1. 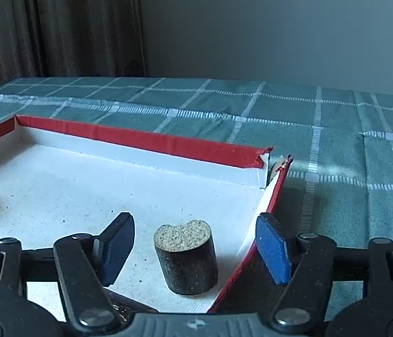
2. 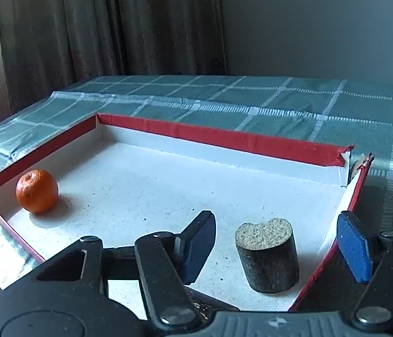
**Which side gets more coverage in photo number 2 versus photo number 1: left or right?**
Left

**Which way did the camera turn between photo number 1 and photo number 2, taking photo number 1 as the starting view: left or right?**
Left

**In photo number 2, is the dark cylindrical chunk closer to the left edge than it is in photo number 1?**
No

